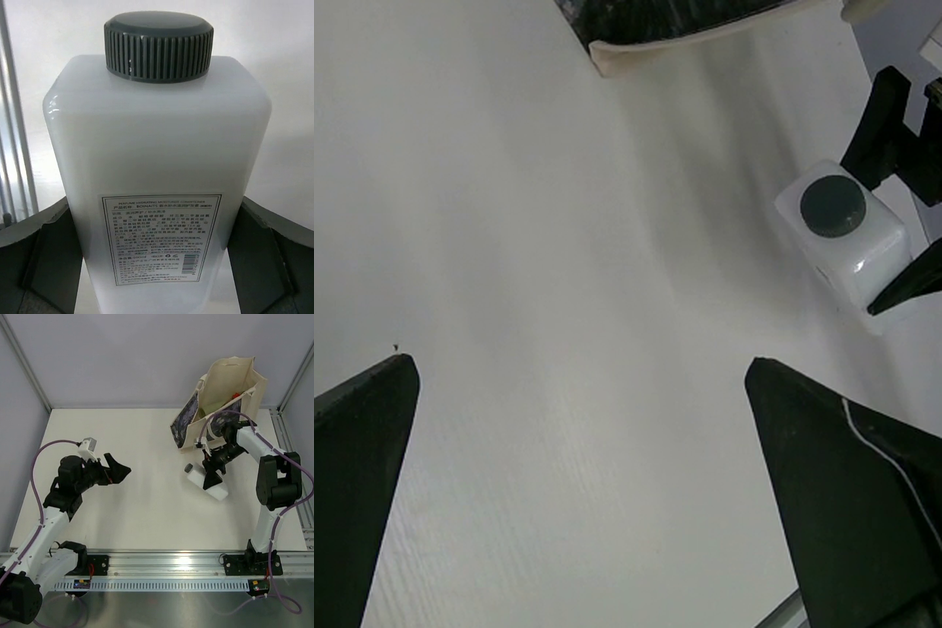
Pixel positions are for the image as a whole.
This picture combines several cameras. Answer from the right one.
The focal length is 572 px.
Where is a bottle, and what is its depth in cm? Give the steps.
Location: (847, 244)
Endpoints: (794, 182), (892, 280)
Span in the image = √((892 - 794)² + (280 - 182)²) = 139 px
Physical span ≈ 8.9 cm
Distance from the camera = focal length × physical span / span in the image = 572 × 8.9 / 139 = 36.6 cm
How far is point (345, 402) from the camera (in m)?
0.108
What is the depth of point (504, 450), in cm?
32.9
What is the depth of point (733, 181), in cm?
50.7
